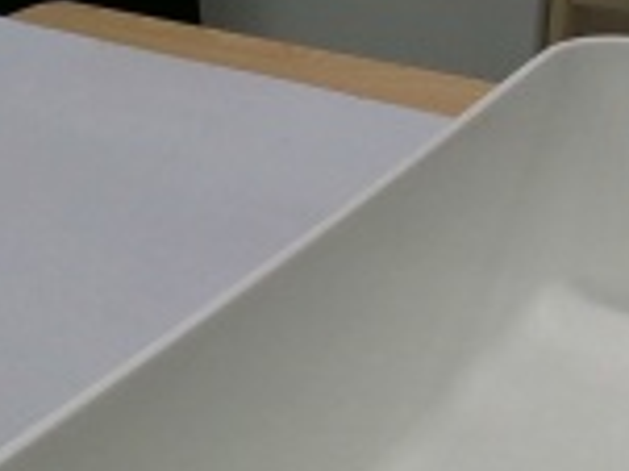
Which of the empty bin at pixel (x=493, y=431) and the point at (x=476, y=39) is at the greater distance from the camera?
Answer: The point at (x=476, y=39).
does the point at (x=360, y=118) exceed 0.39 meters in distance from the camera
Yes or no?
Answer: Yes.
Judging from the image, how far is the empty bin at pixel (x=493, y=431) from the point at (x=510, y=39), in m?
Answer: 1.388 meters.
